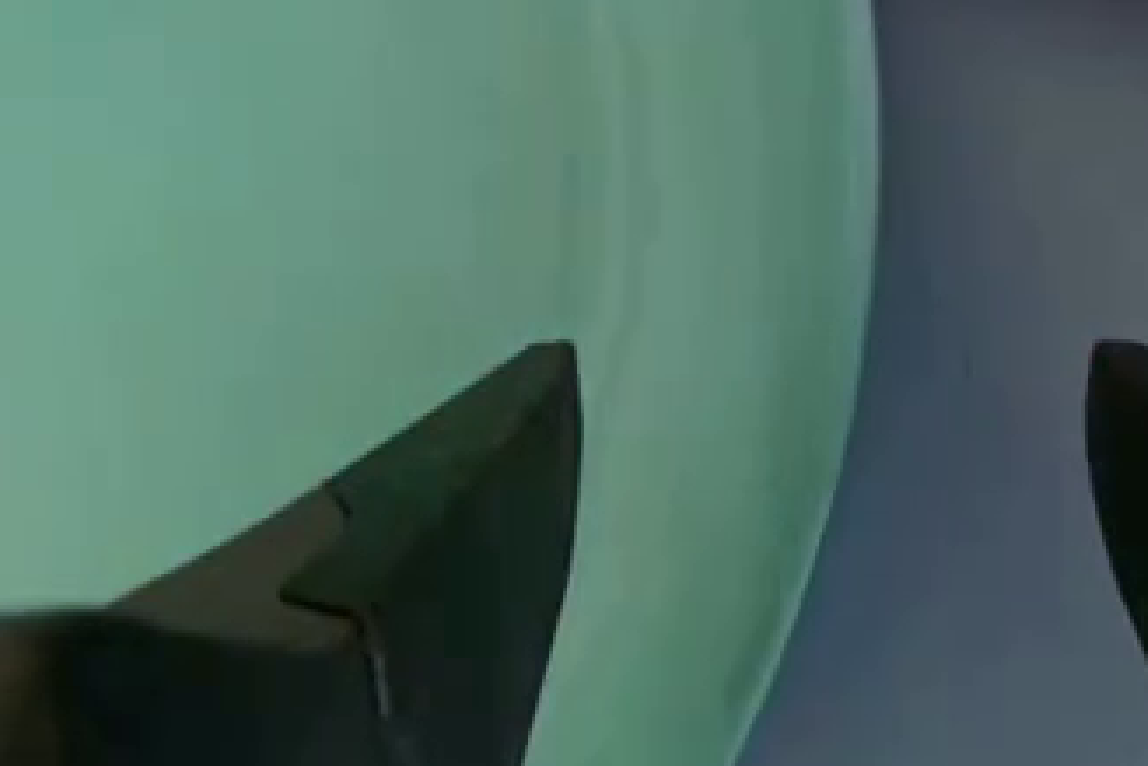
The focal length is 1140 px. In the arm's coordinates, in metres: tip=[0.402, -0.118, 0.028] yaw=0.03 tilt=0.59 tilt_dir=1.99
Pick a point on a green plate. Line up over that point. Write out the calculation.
Green plate: pixel (131, 85)
Spot straight below the gripper: (867, 419)
Error right in the picture ≈ -0.095 m
Error up in the picture ≈ 0.044 m
Picture right, in the arm's axes = (cos(yaw), sin(yaw)) = (cos(0.03), sin(0.03)) = (1.000, 0.030)
Picture up, in the arm's axes = (-sin(yaw), cos(yaw)) = (-0.030, 1.000)
Move = error right × picture right + error up × picture up = -0.095 × (1.000, 0.030) + 0.044 × (-0.030, 1.000) = (-0.096, 0.041) m
Goal = tip + move = (0.402, -0.118) + (-0.096, 0.041) = (0.306, -0.077) m
Distance to move = √((-0.096)² + 0.041²) = 0.104 m
Lined up before moving (within 0.02 m)? 0.104 ≥ 0.02, so no
